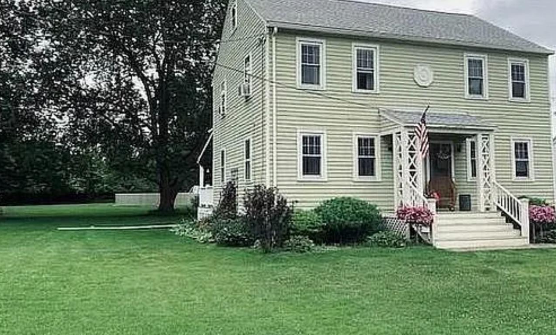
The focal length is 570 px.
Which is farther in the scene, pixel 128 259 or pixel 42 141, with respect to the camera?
pixel 42 141

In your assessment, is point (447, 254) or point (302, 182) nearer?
point (447, 254)

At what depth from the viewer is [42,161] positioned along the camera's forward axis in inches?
1183

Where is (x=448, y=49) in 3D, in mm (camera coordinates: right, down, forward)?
(5127, -3566, 17165)

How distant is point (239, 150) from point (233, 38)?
4.07 metres

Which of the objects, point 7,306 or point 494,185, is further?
point 494,185

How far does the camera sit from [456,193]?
16820mm

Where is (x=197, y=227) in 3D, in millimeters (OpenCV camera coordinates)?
(-2541, 1901, 18153)

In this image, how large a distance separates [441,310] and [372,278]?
228cm

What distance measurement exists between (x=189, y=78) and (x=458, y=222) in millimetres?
18913

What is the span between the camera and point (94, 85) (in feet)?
101

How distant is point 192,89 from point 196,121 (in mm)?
1875

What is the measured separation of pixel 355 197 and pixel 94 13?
61.7ft

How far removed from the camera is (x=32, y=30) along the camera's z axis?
92.8ft

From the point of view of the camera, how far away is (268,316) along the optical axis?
21.5 feet

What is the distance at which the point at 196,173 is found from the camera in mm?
37823

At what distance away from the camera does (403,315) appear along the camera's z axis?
6562 millimetres

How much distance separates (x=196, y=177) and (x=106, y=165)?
20.6 feet

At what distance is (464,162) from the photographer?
56.0 feet

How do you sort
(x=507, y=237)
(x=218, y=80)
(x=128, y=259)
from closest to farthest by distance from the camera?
(x=128, y=259)
(x=507, y=237)
(x=218, y=80)

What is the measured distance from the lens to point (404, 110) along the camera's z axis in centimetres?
1655

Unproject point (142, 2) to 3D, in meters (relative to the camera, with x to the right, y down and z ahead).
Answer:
(-6.49, -7.88, 27.51)

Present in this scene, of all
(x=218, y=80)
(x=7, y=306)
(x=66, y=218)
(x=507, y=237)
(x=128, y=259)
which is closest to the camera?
(x=7, y=306)
